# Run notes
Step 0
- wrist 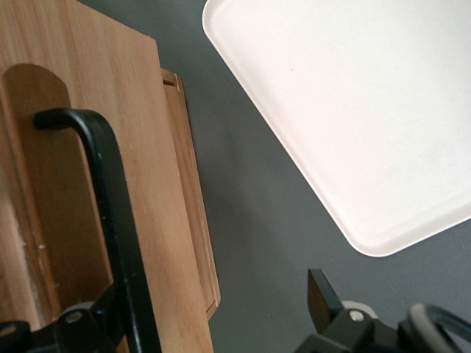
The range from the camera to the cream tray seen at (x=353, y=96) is 0.324 m.
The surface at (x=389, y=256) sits 0.340 m from the camera.
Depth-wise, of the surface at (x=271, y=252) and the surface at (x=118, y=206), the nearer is the surface at (x=118, y=206).
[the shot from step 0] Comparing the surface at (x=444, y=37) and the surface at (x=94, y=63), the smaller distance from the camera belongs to the surface at (x=94, y=63).
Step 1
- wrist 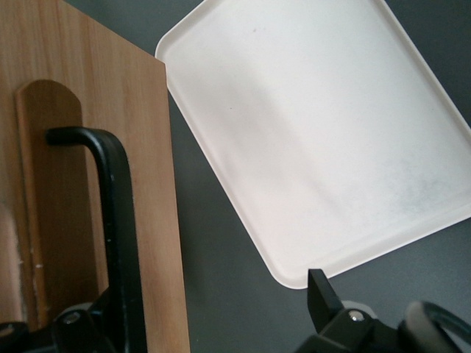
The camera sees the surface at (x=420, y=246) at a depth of 0.318 m.
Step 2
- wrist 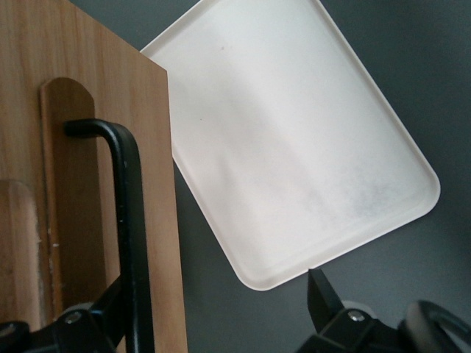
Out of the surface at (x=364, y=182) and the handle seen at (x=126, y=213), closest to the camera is the handle seen at (x=126, y=213).
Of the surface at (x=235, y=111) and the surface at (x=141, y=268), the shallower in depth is the surface at (x=141, y=268).
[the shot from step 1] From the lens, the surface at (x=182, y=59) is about 0.392 m away.
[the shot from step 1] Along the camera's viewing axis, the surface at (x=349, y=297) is 0.347 m out.
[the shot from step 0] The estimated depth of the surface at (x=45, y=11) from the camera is 0.142 m.
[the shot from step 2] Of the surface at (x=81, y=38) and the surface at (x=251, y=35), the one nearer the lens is the surface at (x=81, y=38).
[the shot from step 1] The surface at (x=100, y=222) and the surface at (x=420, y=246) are 0.331 m apart.
